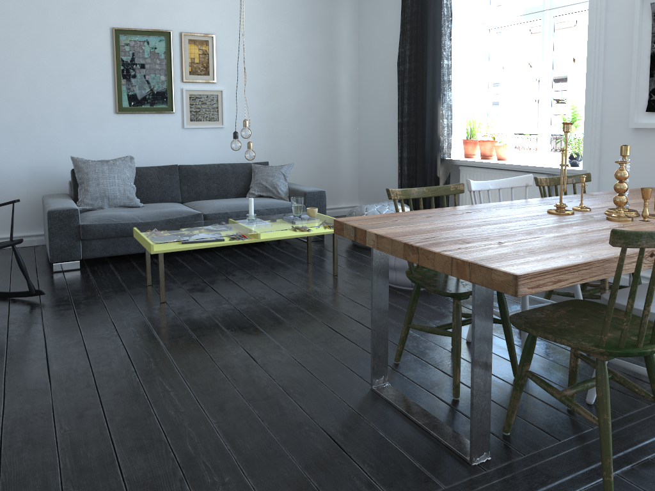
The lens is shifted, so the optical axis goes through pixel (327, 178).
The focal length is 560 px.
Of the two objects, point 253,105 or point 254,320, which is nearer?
point 254,320

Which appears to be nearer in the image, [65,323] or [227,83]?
[65,323]

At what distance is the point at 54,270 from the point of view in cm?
426

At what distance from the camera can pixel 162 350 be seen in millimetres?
2807

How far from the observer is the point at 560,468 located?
182cm

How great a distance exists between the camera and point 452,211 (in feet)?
8.47

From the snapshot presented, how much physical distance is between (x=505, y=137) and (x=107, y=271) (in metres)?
3.70

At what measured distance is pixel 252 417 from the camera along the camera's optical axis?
217 cm

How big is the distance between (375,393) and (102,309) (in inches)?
74.8

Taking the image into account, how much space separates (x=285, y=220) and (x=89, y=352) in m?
8.59

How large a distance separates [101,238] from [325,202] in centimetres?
198

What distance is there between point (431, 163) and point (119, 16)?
3295 millimetres

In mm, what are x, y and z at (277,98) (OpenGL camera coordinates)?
(-556, 882, -6237)

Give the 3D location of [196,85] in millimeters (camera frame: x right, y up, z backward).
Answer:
(-1353, 951, -5796)

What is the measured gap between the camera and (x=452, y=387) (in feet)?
7.85

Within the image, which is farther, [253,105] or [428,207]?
[253,105]

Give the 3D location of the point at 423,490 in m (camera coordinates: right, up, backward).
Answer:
(0.30, -0.96, -1.73)

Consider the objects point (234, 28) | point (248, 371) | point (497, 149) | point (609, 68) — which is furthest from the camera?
point (234, 28)

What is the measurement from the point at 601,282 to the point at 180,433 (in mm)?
2087

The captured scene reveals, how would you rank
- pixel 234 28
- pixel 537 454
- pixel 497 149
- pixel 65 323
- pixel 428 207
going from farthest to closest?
pixel 234 28 > pixel 428 207 > pixel 497 149 > pixel 65 323 > pixel 537 454

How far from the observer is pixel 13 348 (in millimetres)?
2844

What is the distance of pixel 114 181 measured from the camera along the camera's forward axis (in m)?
4.85

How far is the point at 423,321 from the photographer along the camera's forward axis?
10.4 ft
